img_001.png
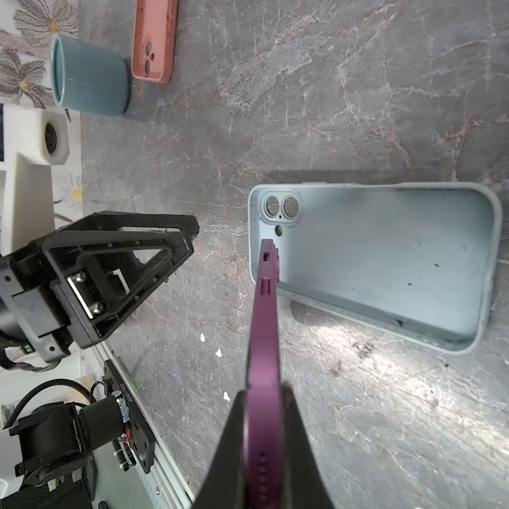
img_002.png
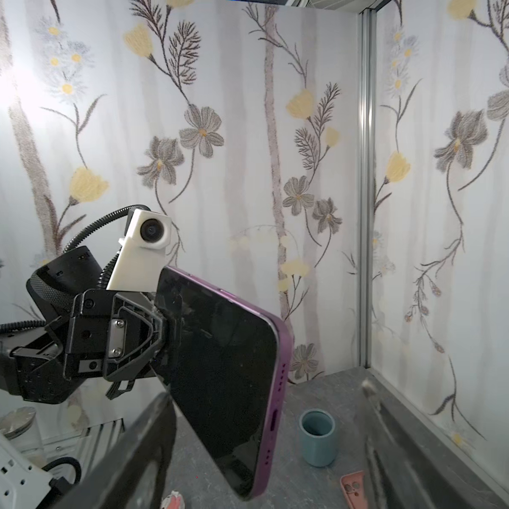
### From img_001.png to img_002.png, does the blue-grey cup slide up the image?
No

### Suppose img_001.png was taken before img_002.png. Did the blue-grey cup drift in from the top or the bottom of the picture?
The top

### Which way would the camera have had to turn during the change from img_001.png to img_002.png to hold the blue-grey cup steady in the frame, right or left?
Right

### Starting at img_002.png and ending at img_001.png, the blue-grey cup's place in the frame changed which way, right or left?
Left

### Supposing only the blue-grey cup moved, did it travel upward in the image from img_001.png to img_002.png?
No

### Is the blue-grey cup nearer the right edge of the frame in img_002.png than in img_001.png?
Yes

